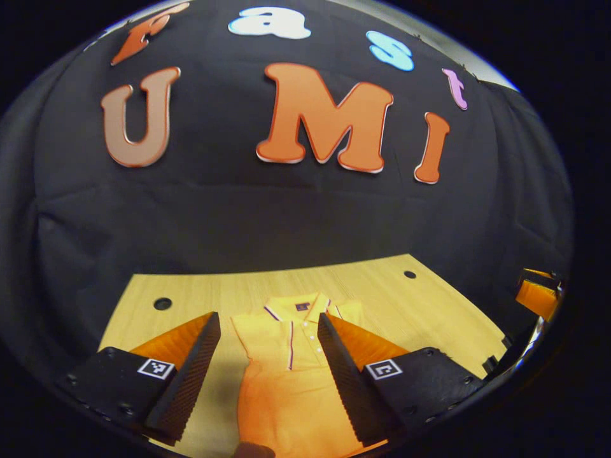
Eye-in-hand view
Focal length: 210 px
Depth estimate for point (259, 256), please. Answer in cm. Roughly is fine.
64

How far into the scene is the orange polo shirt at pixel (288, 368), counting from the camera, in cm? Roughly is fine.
33

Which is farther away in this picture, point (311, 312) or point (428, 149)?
point (428, 149)

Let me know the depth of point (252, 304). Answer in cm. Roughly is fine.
52

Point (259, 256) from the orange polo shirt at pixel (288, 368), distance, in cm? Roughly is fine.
41

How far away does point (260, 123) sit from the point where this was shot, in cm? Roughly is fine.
43

